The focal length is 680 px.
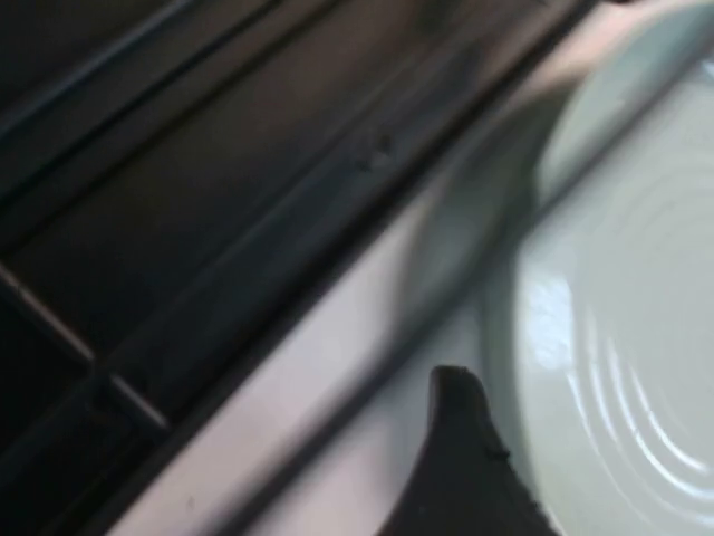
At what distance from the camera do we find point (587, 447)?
0.624ft

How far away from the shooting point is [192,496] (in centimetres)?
15.3

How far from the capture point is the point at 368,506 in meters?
0.166

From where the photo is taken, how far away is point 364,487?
0.167 m

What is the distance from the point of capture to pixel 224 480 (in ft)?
0.511
